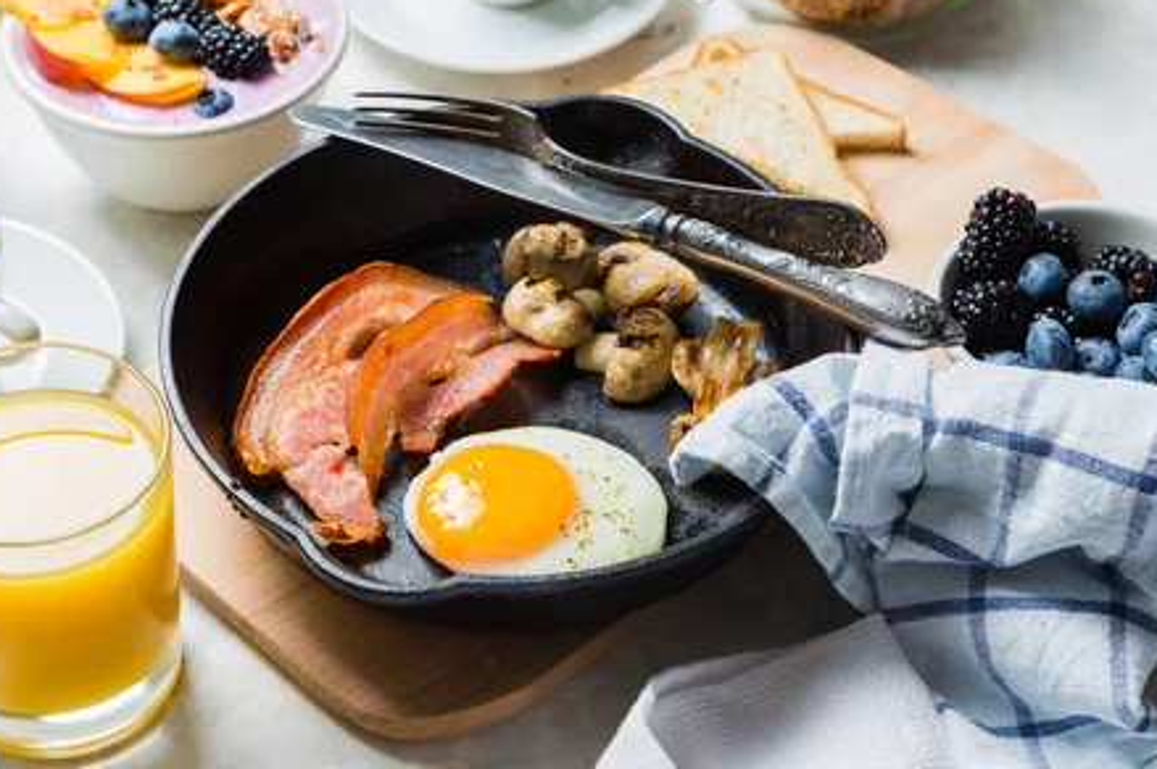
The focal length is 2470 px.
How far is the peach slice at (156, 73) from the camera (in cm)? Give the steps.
Endpoints: (123, 51), (207, 86)
Physical size ≈ 3.1 cm
Size in pixels = √((207 − 123)² + (86 − 51)²) = 91 px
Distance from the camera = focal length × physical size ÷ size in pixels = 2470 × 3.1 ÷ 91 = 84.1 cm
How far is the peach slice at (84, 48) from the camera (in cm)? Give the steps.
Endpoints: (38, 58), (127, 47)
Physical size ≈ 3.1 cm
Size in pixels = √((127 − 38)² + (58 − 47)²) = 90 px
Distance from the camera = focal length × physical size ÷ size in pixels = 2470 × 3.1 ÷ 90 = 85.1 cm
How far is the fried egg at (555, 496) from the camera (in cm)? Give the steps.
Endpoints: (402, 506), (666, 496)
Physical size ≈ 7.7 cm
Size in pixels = √((666 − 402)² + (506 − 496)²) = 264 px
Distance from the camera = focal length × physical size ÷ size in pixels = 2470 × 7.7 ÷ 264 = 72.0 cm
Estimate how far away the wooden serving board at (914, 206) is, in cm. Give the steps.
Endpoints: (256, 656), (979, 112)
Physical size ≈ 26.4 cm
Size in pixels = √((979 − 256)² + (656 − 112)²) = 905 px
Distance from the camera = focal length × physical size ÷ size in pixels = 2470 × 26.4 ÷ 905 = 72.1 cm
